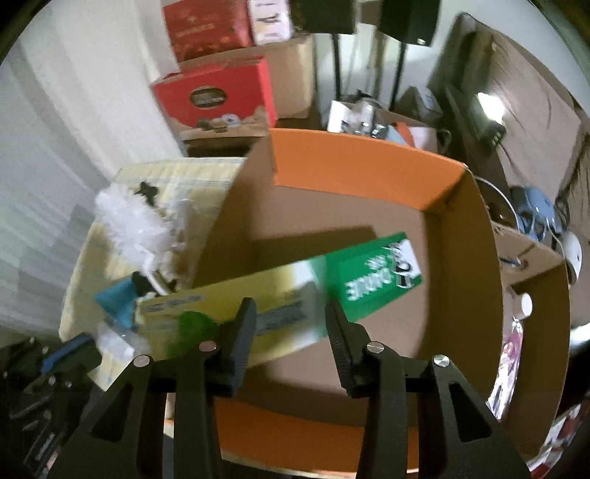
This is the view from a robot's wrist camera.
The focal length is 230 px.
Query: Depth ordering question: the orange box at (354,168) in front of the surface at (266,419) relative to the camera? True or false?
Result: false
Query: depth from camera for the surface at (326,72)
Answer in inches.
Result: 27.4 inches
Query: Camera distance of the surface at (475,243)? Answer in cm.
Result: 17.8 centimeters
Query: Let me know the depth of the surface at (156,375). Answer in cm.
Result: 6.1 centimeters
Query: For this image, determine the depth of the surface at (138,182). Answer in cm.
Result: 33.3 centimeters
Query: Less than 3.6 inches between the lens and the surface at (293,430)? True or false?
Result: false
